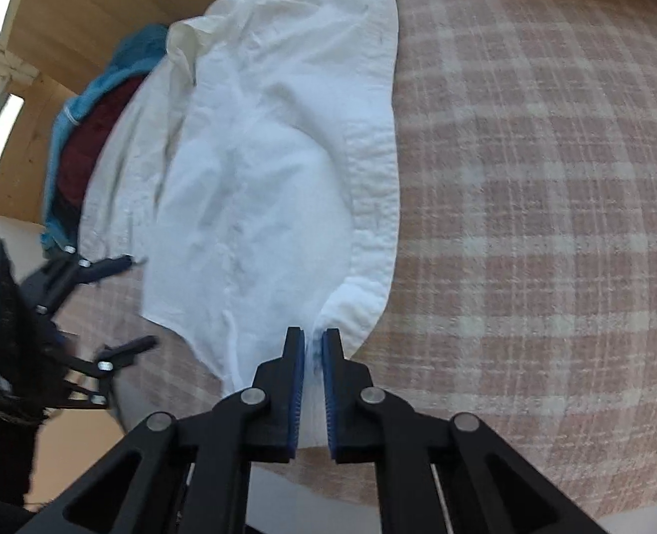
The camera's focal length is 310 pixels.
Question: depth from camera for the point at x=554, y=95
Answer in a sentence.
Answer: The camera is 12.0 centimeters from the point at x=554, y=95.

Question: Tell me the distance from the viewpoint to the point at x=90, y=142. Tell me briefly.
Answer: 32.6 centimeters.

Question: Please give distance of the point at x=554, y=95 from the point at x=90, y=142. Answer in a sentence.
Answer: My estimate is 53.4 centimeters.

